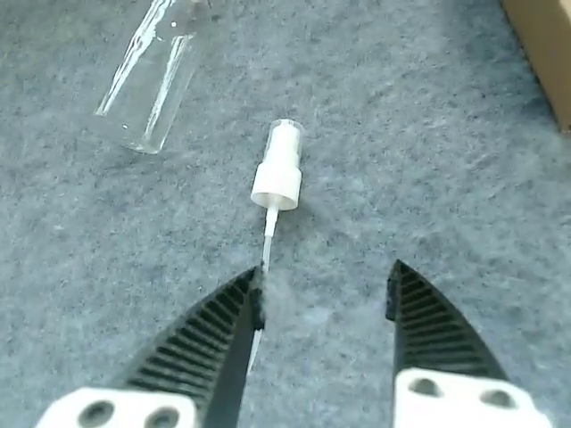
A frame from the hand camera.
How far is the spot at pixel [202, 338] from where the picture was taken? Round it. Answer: Maybe 0.09 metres.
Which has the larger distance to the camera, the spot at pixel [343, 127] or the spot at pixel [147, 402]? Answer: The spot at pixel [343, 127] is the farther one.
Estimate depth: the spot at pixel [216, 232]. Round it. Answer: About 0.21 metres from the camera.
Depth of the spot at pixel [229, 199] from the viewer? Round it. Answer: It's roughly 0.21 metres from the lens.
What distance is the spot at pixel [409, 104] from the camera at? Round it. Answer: 0.20 metres or so.
